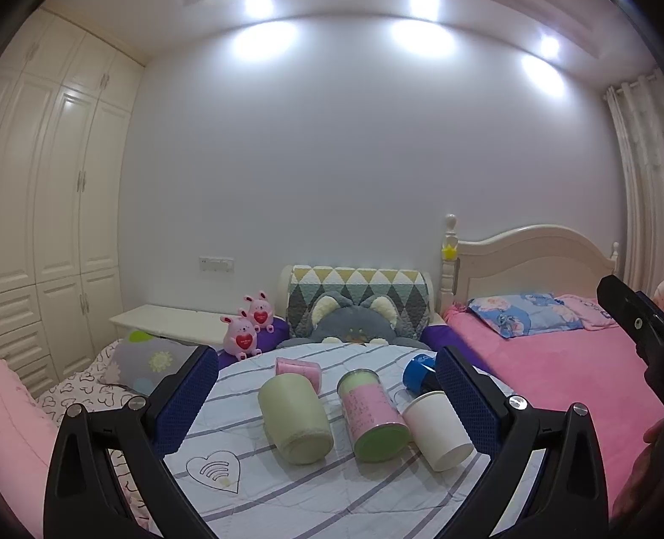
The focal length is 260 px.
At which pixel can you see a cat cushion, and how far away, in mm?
(352, 323), 1039 mm

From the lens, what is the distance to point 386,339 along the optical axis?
39.64 inches

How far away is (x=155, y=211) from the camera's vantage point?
142.7cm

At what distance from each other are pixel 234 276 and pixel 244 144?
768 millimetres

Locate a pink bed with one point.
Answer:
[564, 374]

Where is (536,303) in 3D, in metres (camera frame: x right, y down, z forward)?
(1.142, 0.185, 1.121)

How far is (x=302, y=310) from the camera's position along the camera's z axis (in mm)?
1179

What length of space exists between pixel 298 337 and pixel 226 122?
129.8 centimetres

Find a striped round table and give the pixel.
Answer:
[263, 497]

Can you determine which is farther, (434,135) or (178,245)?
(178,245)

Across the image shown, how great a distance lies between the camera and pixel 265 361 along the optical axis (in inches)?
19.35

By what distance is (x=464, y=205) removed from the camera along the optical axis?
4.151 ft

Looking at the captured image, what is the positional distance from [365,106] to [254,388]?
1.42m

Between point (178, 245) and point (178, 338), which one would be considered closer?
point (178, 338)

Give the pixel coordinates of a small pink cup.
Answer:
(299, 369)

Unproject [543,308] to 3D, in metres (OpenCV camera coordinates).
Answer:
(1.128, 0.204, 1.048)

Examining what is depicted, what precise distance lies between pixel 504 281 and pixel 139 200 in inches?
95.24

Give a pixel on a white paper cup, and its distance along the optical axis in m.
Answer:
(437, 429), 0.234 m

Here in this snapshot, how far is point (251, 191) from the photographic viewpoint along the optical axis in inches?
53.34

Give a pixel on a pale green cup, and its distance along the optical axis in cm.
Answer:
(295, 416), 25.3 cm

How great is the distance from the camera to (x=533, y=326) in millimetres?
936

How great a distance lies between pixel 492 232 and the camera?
127.0 centimetres

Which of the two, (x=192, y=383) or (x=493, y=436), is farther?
(x=192, y=383)
